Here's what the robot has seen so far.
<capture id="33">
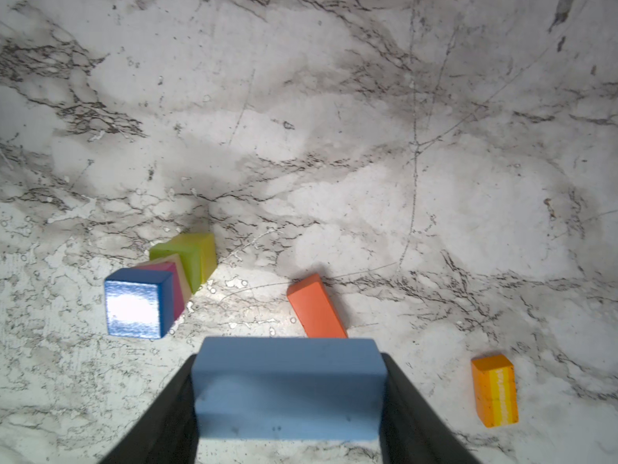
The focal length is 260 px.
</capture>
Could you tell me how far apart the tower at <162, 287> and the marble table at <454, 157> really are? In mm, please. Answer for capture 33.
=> 217 millimetres
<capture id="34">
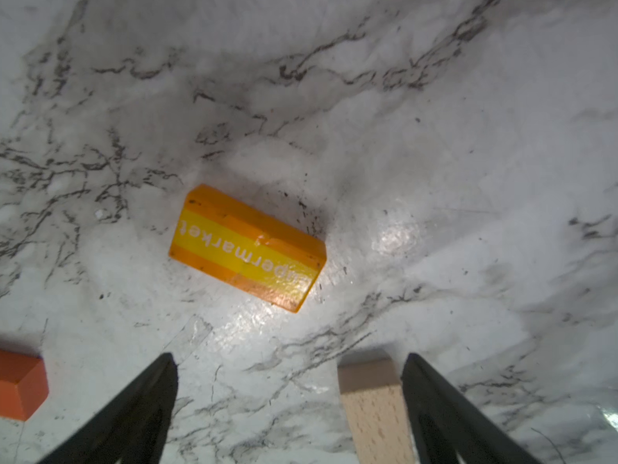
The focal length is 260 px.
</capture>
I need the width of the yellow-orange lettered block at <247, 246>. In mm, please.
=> 30 millimetres
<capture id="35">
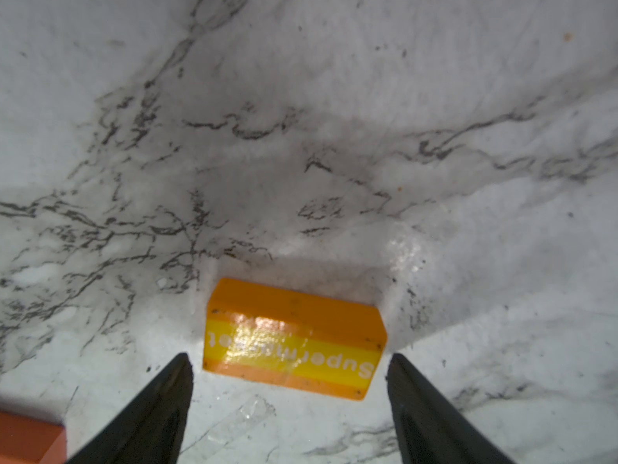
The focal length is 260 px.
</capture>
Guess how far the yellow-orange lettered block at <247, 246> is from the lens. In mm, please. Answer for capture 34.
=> 100 millimetres
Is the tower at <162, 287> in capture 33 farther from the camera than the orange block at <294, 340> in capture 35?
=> yep
